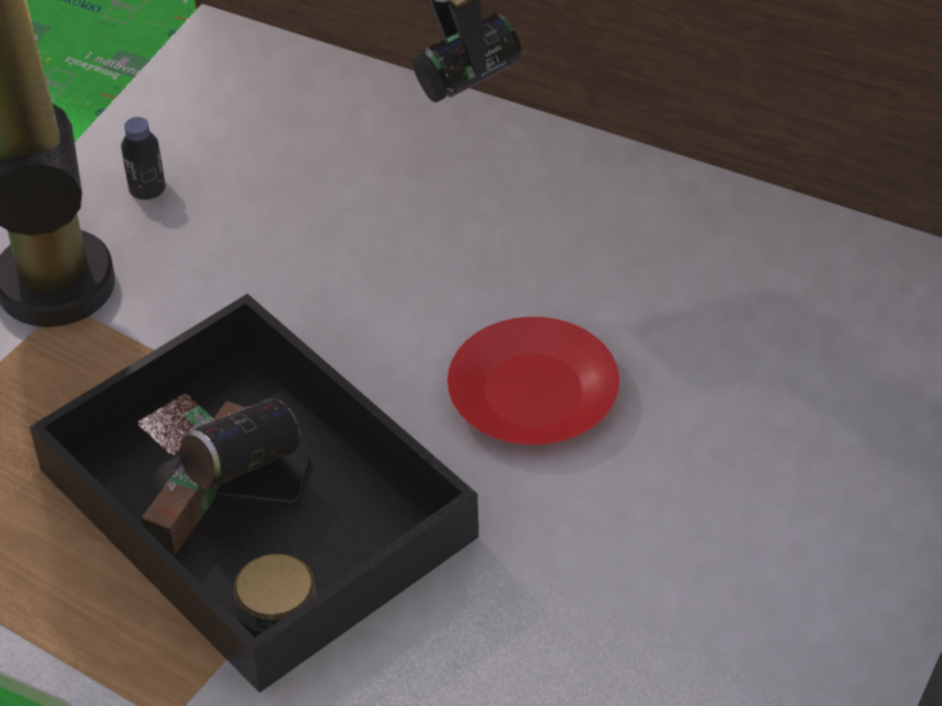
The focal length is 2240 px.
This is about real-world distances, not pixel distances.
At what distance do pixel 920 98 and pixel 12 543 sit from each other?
3.756 feet

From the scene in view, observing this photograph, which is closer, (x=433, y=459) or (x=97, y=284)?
(x=433, y=459)

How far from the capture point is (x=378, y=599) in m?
2.357

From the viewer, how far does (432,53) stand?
2.551 meters

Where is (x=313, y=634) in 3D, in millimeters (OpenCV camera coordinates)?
(-162, 290, 2306)

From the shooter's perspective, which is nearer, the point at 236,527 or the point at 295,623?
the point at 295,623

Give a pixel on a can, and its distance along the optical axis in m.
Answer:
(239,443), 2.400 m

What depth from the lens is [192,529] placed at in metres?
2.440

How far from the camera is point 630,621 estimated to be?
2351 millimetres

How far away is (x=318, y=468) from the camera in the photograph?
8.187 feet

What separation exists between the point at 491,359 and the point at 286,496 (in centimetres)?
30.4

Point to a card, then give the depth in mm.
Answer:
[174, 422], 2449 mm

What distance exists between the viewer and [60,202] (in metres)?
2.527

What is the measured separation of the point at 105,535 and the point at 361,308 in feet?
1.415

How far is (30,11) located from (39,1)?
0.031 metres

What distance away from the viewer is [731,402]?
2.554 meters

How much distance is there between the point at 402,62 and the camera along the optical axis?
2.956 metres

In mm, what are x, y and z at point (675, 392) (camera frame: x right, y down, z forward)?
(234, 46, 2566)

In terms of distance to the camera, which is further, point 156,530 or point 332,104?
point 332,104
